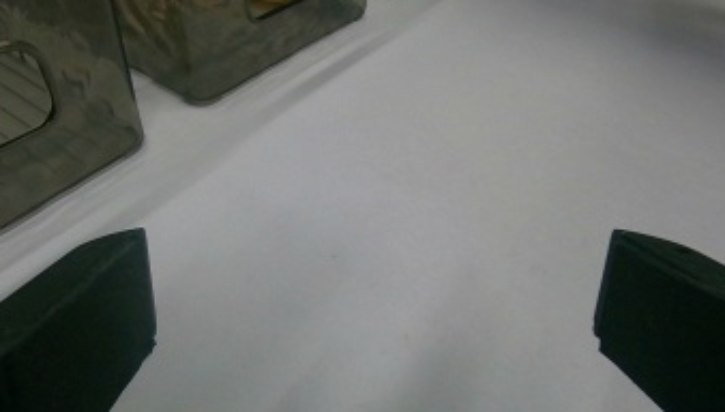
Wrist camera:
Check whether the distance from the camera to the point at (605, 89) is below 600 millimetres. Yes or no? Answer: yes
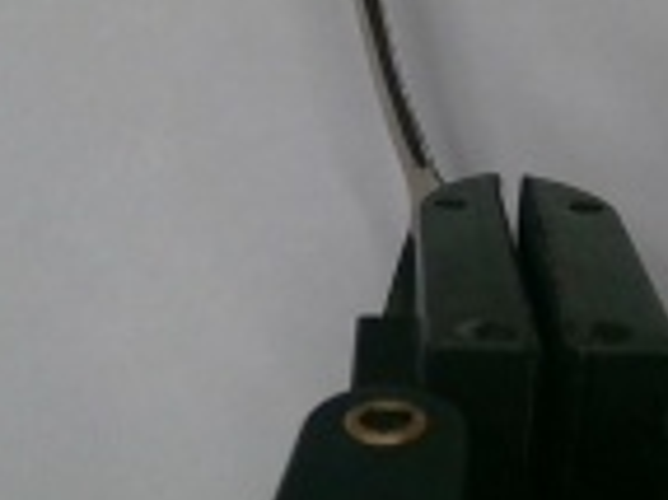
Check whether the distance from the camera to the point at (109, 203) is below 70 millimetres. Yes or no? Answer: no
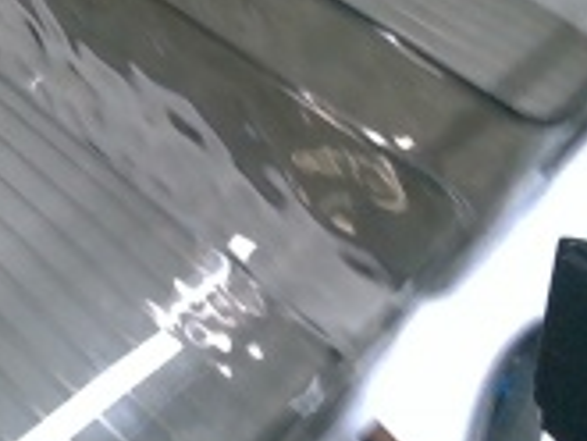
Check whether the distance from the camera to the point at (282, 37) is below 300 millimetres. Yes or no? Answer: yes
